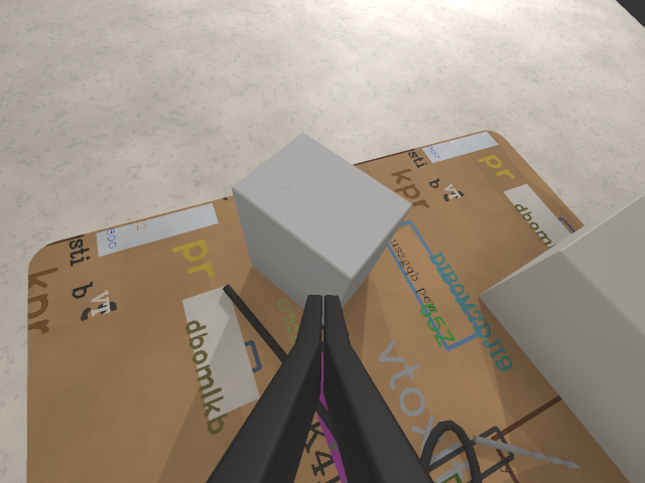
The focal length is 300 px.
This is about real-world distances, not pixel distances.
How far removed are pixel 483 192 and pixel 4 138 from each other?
42.1 cm

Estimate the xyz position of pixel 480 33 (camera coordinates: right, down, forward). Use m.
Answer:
(0.221, -0.292, 0.419)

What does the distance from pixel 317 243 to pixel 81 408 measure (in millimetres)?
170

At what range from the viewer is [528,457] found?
0.18 meters

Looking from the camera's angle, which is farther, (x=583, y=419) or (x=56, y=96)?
(x=56, y=96)

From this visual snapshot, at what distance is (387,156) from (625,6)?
59.6cm

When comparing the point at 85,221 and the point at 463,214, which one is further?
the point at 463,214

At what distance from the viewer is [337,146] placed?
0.29 metres

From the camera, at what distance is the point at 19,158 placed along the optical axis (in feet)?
0.80

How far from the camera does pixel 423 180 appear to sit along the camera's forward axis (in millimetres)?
278

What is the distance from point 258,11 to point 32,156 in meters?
0.31

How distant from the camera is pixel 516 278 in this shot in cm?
19.1

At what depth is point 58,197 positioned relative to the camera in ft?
0.76

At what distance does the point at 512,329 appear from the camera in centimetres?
21.1

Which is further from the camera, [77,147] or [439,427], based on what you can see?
[77,147]

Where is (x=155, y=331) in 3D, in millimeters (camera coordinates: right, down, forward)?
(-108, 58, 193)

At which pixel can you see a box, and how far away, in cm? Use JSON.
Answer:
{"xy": [315, 220], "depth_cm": 13.6}

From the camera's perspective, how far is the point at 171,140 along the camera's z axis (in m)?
0.27
